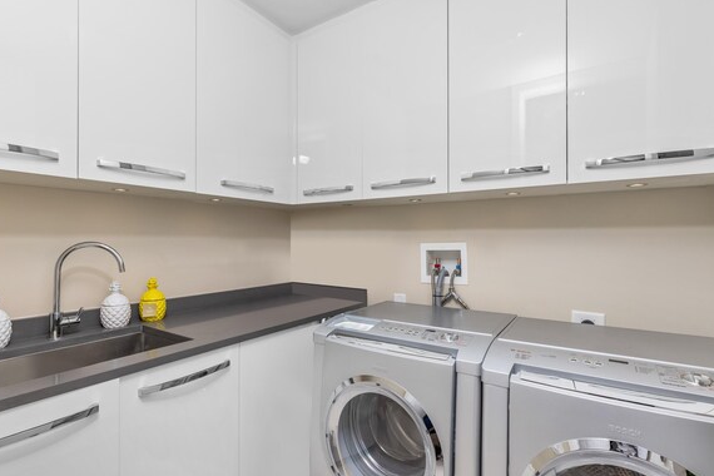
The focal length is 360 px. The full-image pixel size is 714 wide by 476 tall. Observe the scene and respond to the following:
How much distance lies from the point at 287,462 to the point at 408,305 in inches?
34.4

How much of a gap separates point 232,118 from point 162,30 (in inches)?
15.3

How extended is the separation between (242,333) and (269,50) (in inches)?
52.8

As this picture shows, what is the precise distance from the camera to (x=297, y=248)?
2.30m

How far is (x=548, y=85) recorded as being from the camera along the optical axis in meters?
1.25

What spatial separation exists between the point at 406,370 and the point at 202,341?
27.2 inches

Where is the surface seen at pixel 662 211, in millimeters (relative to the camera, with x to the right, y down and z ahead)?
(1133, -99, 1368)

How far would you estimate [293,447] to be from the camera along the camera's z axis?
151cm

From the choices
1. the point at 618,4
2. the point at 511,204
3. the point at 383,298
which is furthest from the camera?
the point at 383,298

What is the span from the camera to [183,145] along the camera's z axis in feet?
4.47

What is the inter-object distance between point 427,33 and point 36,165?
1.44 metres

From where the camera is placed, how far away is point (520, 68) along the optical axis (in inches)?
50.9

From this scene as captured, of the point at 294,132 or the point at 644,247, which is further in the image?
the point at 294,132

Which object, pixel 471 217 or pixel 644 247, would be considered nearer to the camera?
pixel 644 247

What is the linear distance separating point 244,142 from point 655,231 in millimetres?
1699

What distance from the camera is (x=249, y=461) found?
1.31 m

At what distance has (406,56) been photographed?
1523mm

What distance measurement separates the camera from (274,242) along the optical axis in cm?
223

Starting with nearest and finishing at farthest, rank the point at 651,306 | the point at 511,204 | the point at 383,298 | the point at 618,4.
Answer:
1. the point at 618,4
2. the point at 651,306
3. the point at 511,204
4. the point at 383,298

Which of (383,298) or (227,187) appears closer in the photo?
(227,187)

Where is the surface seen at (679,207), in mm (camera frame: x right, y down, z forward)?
(1175, -111, 1344)

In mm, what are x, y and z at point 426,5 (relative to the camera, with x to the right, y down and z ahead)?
(281, -947, 1482)

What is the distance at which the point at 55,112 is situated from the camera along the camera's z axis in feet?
3.38
